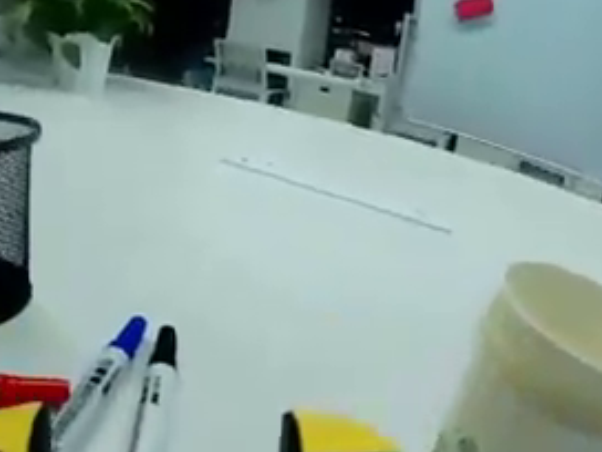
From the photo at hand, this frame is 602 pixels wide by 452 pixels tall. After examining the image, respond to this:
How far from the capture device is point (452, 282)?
0.384 metres

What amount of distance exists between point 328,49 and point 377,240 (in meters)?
5.873

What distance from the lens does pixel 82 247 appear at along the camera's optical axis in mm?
298

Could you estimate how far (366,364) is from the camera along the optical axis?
0.830 feet

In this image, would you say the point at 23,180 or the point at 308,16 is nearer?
the point at 23,180

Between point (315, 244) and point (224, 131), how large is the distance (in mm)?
435

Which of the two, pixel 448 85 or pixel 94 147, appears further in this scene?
pixel 448 85

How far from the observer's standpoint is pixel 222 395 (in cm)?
20.4

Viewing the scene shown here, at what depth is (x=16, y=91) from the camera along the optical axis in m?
0.823

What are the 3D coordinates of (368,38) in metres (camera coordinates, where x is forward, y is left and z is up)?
(5.630, -0.969, 2.322)

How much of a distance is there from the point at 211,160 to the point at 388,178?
0.848ft

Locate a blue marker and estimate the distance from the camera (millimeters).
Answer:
[96,382], 171 millimeters

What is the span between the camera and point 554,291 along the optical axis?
0.505 feet

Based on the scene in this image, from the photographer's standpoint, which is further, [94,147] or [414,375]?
[94,147]

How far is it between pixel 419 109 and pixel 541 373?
1241 millimetres

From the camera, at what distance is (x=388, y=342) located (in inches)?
11.04

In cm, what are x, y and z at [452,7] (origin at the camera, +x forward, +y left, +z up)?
(115.6, -45.8, 57.4)

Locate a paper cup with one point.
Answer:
[541,399]

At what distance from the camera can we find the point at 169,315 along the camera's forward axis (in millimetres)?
252
